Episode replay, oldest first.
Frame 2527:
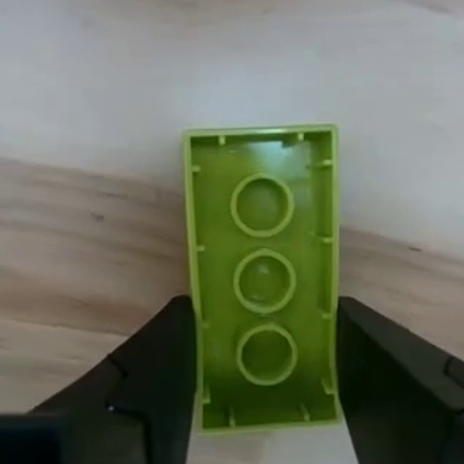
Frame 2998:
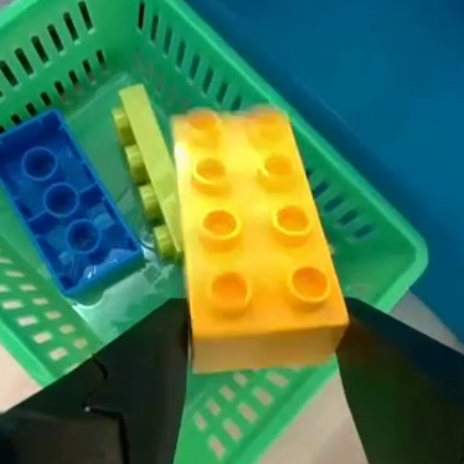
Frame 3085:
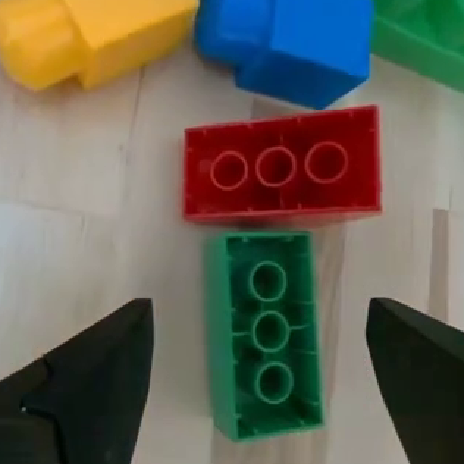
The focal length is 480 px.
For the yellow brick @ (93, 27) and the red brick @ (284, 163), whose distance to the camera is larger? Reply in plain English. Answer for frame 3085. The red brick is the farther one.
